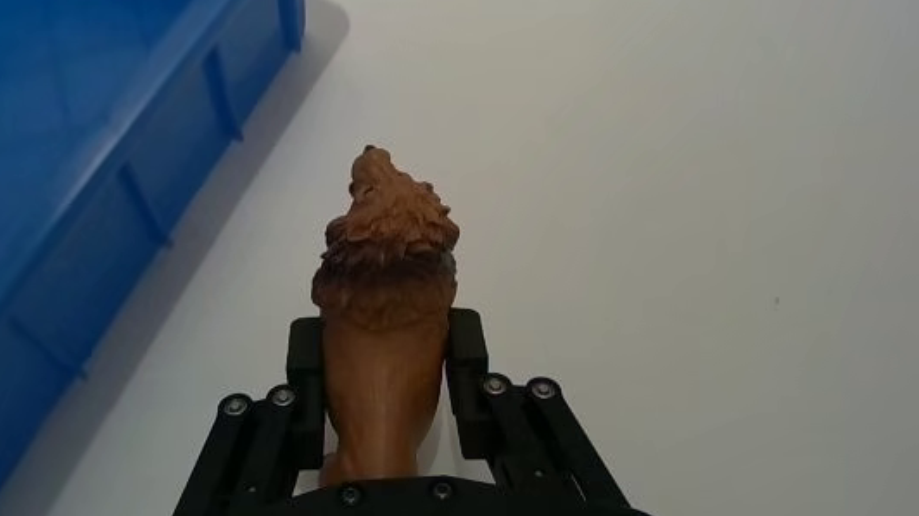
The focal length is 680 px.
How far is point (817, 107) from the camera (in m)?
0.267
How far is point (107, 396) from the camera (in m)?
0.199
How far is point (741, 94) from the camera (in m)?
0.269
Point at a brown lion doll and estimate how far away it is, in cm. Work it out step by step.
Location: (386, 280)
Edges: (322, 314), (446, 321)
Apparent size = √((446 − 322)² + (321 − 314)²) = 124 px
True size ≈ 2.9 cm
Depth = focal length × true size ÷ apparent size = 680 × 2.9 ÷ 124 = 15.9 cm
